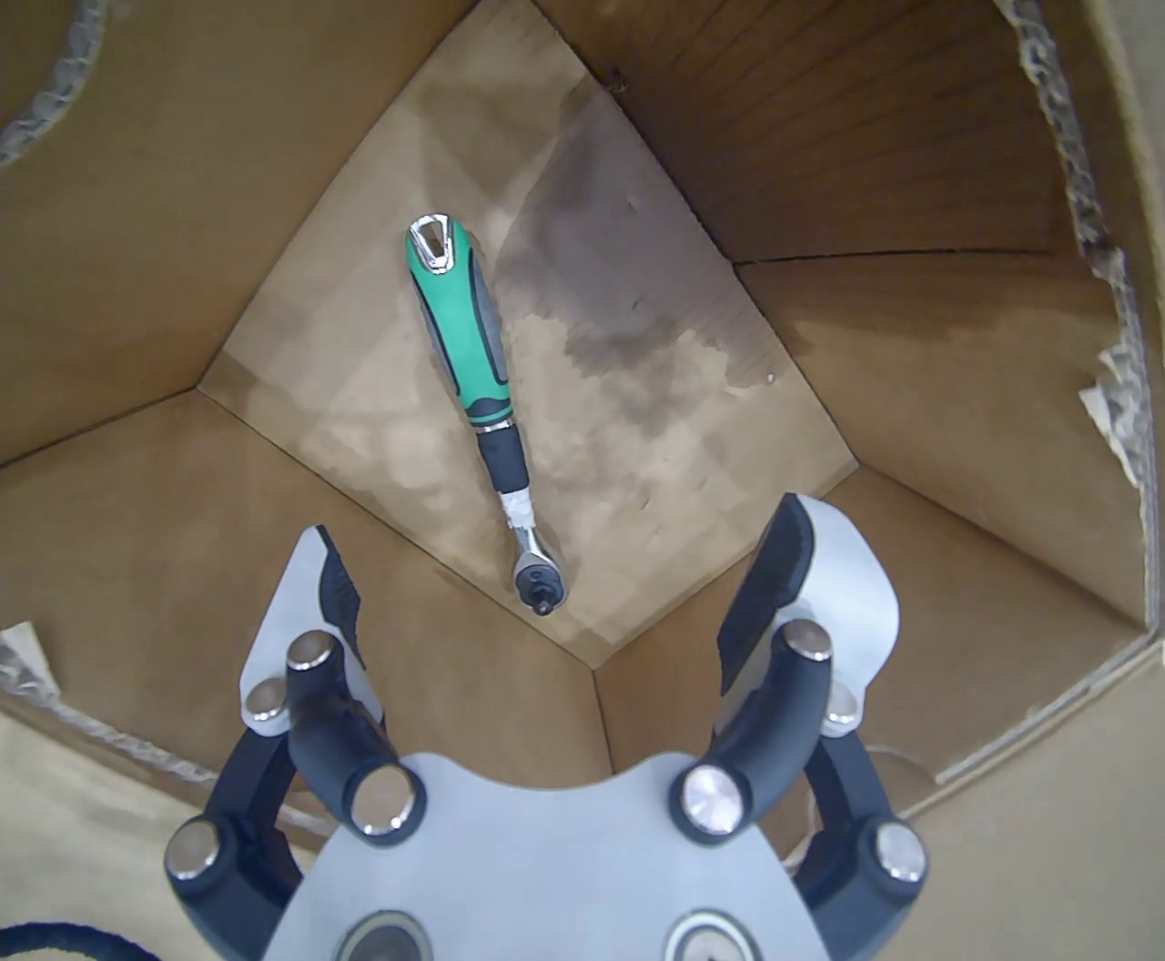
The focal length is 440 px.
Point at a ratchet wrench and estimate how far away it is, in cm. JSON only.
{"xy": [464, 338], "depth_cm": 18.5}
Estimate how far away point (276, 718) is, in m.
0.077
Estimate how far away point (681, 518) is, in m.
0.264
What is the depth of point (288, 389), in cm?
21.5
